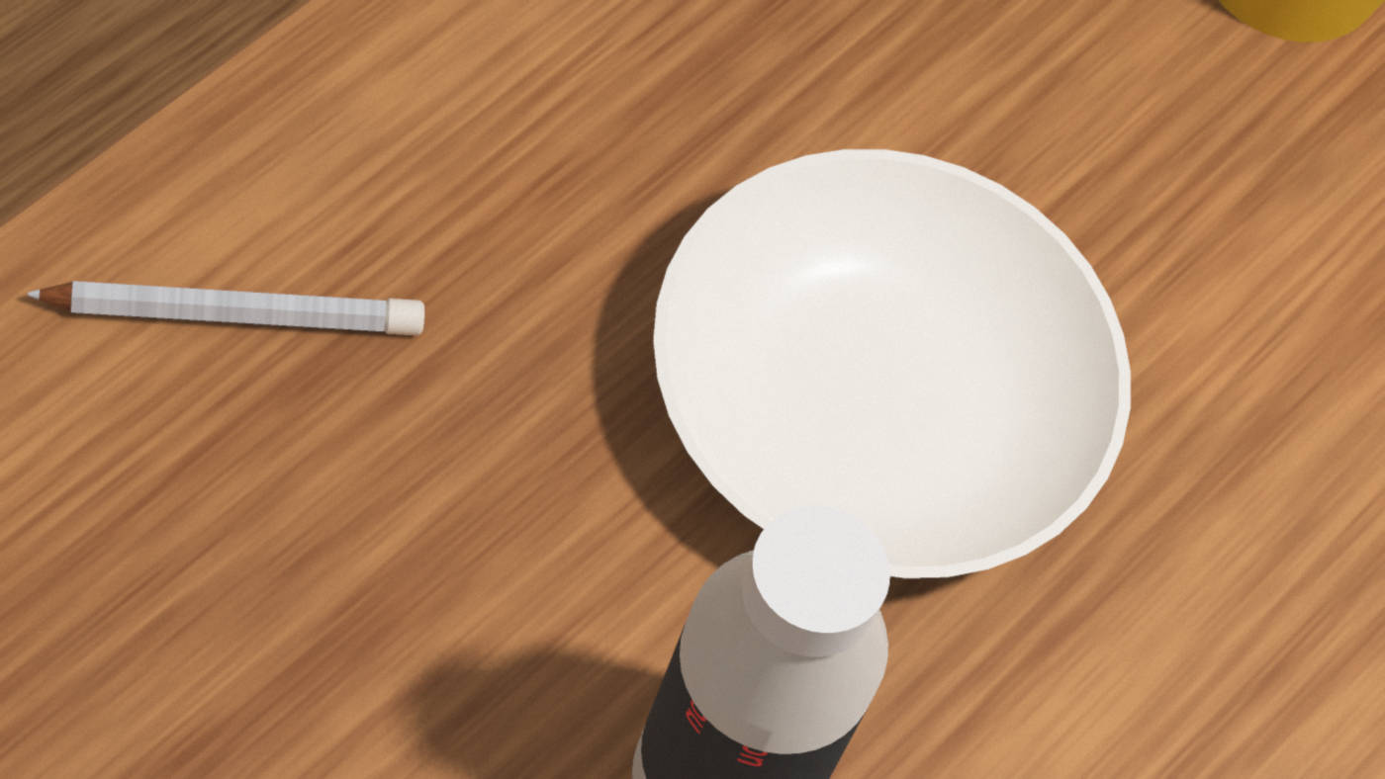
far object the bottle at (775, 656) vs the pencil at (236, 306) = The pencil.
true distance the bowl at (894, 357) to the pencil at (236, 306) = 0.173 m.
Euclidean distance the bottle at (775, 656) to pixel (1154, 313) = 0.226 m.
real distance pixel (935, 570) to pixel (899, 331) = 0.083 m.
